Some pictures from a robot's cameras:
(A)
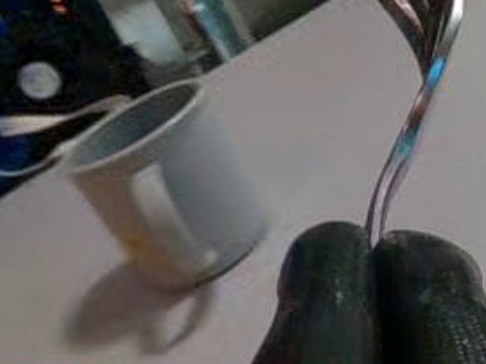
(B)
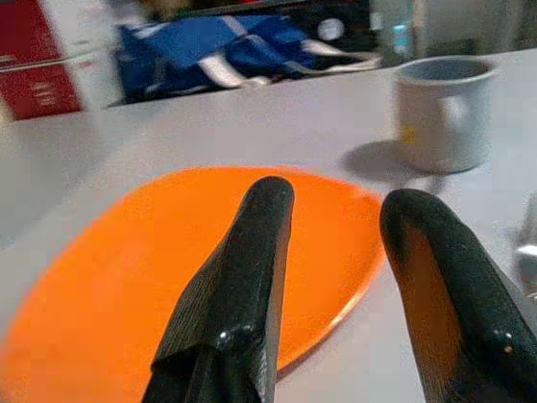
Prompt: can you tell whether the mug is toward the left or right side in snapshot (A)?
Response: left

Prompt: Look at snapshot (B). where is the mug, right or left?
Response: right

